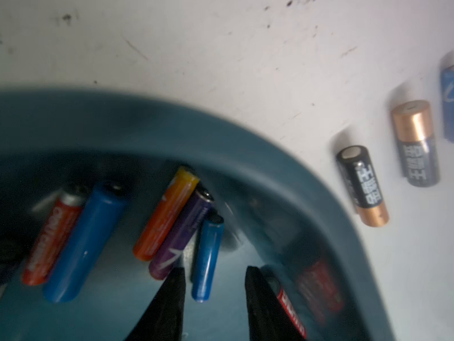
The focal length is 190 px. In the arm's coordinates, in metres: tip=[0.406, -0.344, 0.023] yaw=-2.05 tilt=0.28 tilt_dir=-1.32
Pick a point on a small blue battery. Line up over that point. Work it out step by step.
Small blue battery: pixel (208, 260)
Going straight down, the gripper lands at: (217, 272)
Error right in the picture: about -0.004 m
Error up in the picture: about 0.008 m
Picture right, in the arm's axes = (cos(yaw), sin(yaw)) = (cos(-2.05), sin(-2.05)) = (-0.461, -0.887)
Picture up, in the arm's axes = (-sin(yaw), cos(yaw)) = (0.887, -0.461)
Move = error right * picture right + error up * picture up = -0.004 * (-0.461, -0.887) + 0.008 * (0.887, -0.461) = (0.009, 0.000) m
New position = tip + move = (0.406, -0.344) + (0.009, 0.000) = (0.415, -0.344) m
Length of the move = sqrt(0.009^2 + 0.000^2) = 0.009 m
Already lined up (within 0.02 m)? 0.009 < 0.02, so yes
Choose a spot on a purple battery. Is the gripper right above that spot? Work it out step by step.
Purple battery: pixel (180, 239)
Going straight down, the gripper lands at: (217, 272)
Error right in the picture: about -0.016 m
Error up in the picture: about 0.021 m
Picture right, in the arm's axes = (cos(yaw), sin(yaw)) = (cos(-2.05), sin(-2.05)) = (-0.461, -0.887)
Picture up, in the arm's axes = (-sin(yaw), cos(yaw)) = (0.887, -0.461)
Move = error right * picture right + error up * picture up = -0.016 * (-0.461, -0.887) + 0.021 * (0.887, -0.461) = (0.026, 0.005) m
New position = tip + move = (0.406, -0.344) + (0.026, 0.005) = (0.432, -0.339) m
Length of the move = sqrt(0.026^2 + 0.005^2) = 0.026 m
Lined up (within 0.02 m)? 0.026 >= 0.02, so no
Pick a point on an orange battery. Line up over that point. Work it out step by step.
Orange battery: pixel (165, 218)
Going straight down, the gripper lands at: (217, 272)
Error right in the picture: about -0.023 m
Error up in the picture: about 0.031 m
Picture right, in the arm's axes = (cos(yaw), sin(yaw)) = (cos(-2.05), sin(-2.05)) = (-0.461, -0.887)
Picture up, in the arm's axes = (-sin(yaw), cos(yaw)) = (0.887, -0.461)
Move = error right * picture right + error up * picture up = -0.023 * (-0.461, -0.887) + 0.031 * (0.887, -0.461) = (0.038, 0.006) m
New position = tip + move = (0.406, -0.344) + (0.038, 0.006) = (0.444, -0.338) m
Length of the move = sqrt(0.038^2 + 0.006^2) = 0.038 m
Already lined up (within 0.02 m)? 0.038 >= 0.02, so no
